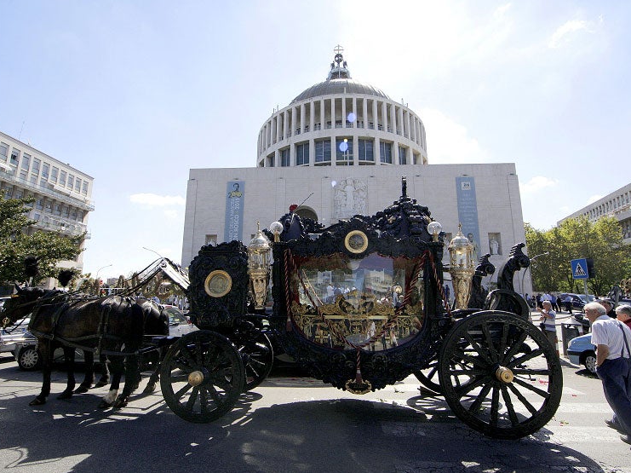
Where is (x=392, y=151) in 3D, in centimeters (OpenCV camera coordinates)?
(1039, -1153, 4801)

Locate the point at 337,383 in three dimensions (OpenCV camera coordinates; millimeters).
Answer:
(284, 1873, 4518)

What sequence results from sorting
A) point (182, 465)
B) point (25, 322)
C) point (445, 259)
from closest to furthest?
point (182, 465) → point (25, 322) → point (445, 259)

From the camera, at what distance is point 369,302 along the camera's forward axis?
4.98m

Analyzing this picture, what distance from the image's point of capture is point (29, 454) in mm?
3662

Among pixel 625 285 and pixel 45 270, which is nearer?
pixel 625 285

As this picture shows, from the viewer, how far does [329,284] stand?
202 inches

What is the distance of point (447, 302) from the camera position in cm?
465

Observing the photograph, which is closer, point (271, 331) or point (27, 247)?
point (271, 331)

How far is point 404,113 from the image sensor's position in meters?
50.5

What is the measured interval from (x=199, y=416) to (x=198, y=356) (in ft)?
2.34

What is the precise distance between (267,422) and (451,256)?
3.37 metres

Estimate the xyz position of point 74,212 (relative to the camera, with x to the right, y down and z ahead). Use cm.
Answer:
(-3043, -301, 4452)

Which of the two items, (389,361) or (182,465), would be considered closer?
(182,465)

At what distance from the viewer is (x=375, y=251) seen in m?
4.71

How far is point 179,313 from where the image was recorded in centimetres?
997

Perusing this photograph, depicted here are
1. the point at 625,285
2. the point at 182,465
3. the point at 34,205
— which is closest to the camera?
the point at 182,465

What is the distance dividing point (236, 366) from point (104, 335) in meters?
2.47

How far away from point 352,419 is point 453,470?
1620mm

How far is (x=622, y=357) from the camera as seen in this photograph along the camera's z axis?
4.24 metres

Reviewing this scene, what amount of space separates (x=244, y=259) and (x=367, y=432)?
8.99ft

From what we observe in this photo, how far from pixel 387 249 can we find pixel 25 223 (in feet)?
57.7

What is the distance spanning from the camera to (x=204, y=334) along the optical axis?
4.66 m
